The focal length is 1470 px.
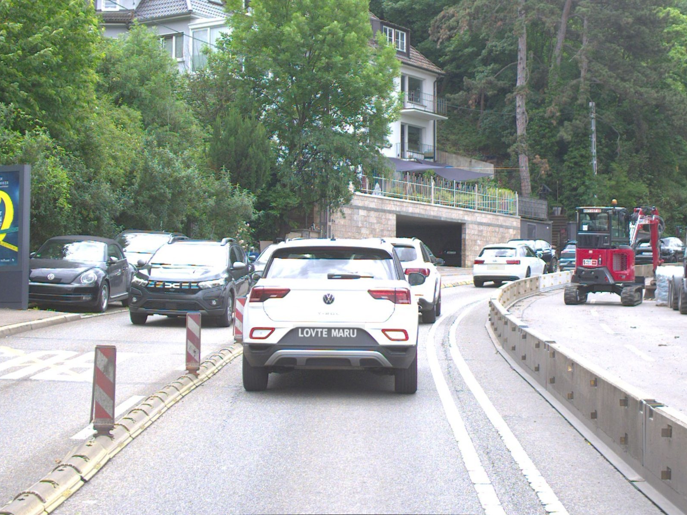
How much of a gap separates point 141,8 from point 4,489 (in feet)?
227

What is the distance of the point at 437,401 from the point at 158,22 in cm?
6317

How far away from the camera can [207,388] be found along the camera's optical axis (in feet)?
49.4

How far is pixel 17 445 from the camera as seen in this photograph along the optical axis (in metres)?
10.9

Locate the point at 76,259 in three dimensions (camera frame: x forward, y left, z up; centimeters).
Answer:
(2907, 527, -3)

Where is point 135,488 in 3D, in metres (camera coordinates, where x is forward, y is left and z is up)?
(9.12, 1.29, -1.42)

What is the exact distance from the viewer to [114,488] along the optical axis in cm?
919

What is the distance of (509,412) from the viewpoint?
13.6 meters

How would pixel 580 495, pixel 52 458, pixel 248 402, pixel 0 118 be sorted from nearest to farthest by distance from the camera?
pixel 580 495
pixel 52 458
pixel 248 402
pixel 0 118

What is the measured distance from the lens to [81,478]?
8925 millimetres

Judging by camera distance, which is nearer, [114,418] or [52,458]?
[52,458]

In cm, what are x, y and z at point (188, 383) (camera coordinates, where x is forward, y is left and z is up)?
(1520, 160, -129)

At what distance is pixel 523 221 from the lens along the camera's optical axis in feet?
246

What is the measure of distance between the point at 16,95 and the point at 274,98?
26593 millimetres

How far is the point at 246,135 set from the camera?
165 ft

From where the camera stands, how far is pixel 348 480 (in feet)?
31.4

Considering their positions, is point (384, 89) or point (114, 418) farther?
point (384, 89)

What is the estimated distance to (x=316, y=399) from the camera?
14.3 m

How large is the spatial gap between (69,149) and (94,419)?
61.5 feet

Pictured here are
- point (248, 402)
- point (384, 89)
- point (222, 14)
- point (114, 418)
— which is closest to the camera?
point (114, 418)

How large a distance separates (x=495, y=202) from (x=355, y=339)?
59545mm

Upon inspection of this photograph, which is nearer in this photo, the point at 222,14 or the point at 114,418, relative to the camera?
the point at 114,418

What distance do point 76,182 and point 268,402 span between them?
17.4 meters
